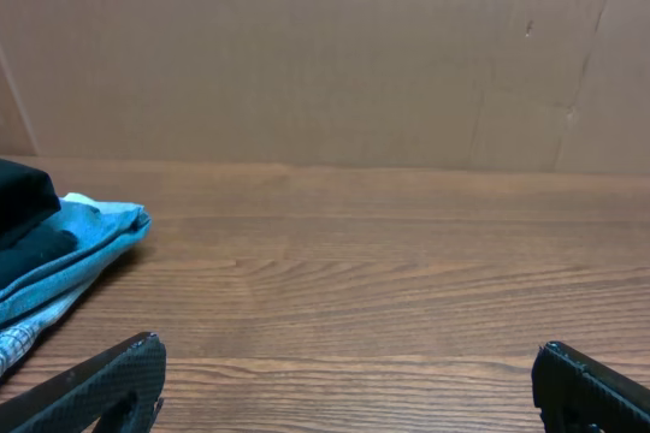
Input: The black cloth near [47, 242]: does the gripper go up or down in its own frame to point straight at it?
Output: down
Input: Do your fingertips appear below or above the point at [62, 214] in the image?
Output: below
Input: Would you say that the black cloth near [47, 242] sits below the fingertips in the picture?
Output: no
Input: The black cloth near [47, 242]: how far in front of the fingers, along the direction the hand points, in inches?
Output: about 7.4 inches
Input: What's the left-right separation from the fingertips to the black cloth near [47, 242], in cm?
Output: left 23.6 centimeters
